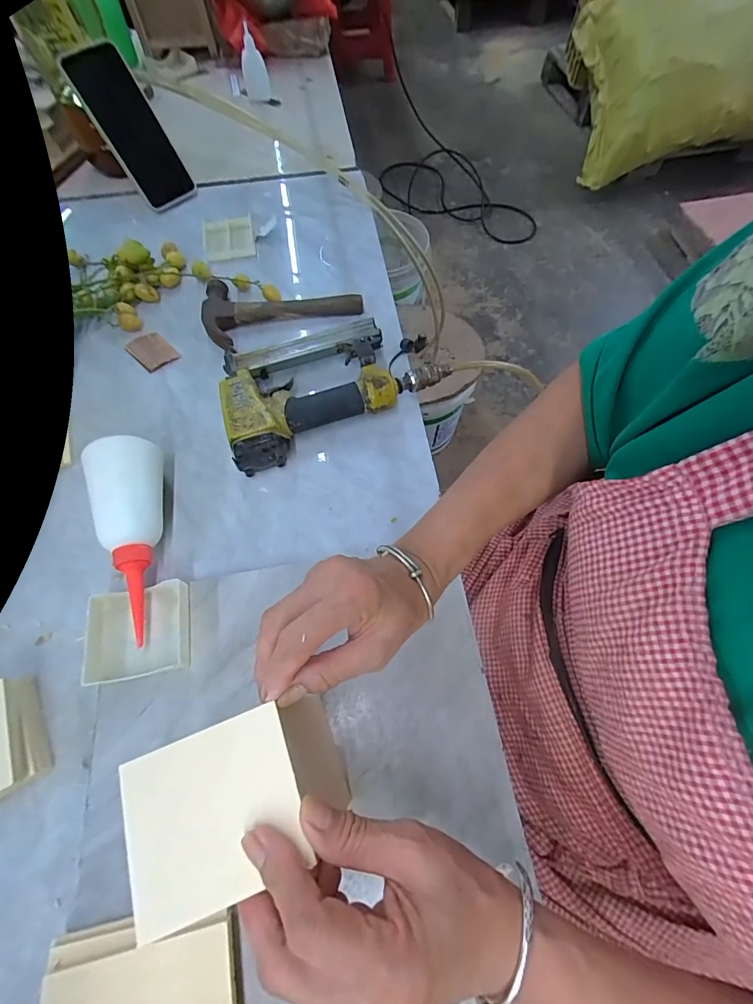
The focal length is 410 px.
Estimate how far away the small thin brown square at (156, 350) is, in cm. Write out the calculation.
Edges: (137, 336), (166, 365)
True span ≈ 4.9 cm
Apparent span = sqrt((166 - 137)^2 + (365 - 336)^2) = 41 px
Depth = focal length * true span / apparent span = 410 * 4.9 / 41 = 49.0 cm
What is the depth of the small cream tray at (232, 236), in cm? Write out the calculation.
Edges: (203, 244), (255, 236)
True span ≈ 7.2 cm
Apparent span = sqrt((255 - 203)^2 + (244 - 236)^2) = 53 px
Depth = focal length * true span / apparent span = 410 * 7.2 / 53 = 55.7 cm
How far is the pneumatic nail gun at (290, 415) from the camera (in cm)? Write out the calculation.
Edges: (225, 430), (451, 370)
True span ≈ 24.8 cm
Apparent span = sqrt((451 - 225)^2 + (430 - 370)^2) = 234 px
Depth = focal length * true span / apparent span = 410 * 24.8 / 234 = 43.5 cm
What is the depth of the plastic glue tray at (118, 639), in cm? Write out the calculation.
Edges: (84, 633), (190, 633)
True span ≈ 8.7 cm
Apparent span = 190 - 84 = 106 px
Depth = focal length * true span / apparent span = 410 * 8.7 / 106 = 33.7 cm
